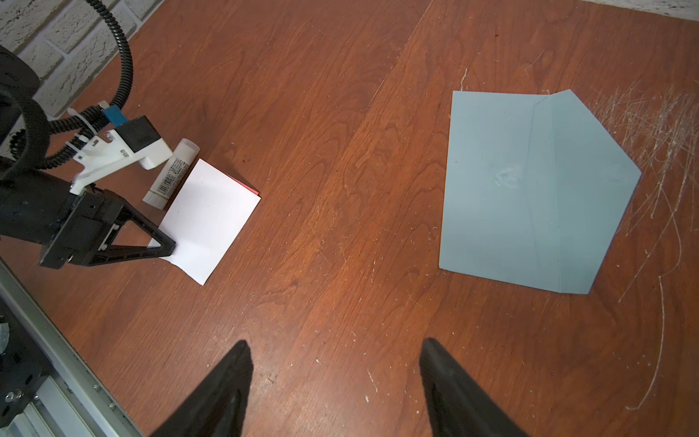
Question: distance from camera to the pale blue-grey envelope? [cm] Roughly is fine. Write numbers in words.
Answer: Twenty-seven centimetres

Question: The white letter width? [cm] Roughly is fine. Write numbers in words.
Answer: Ten centimetres

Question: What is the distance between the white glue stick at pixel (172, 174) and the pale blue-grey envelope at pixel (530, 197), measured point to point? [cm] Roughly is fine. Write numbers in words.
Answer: Forty-four centimetres

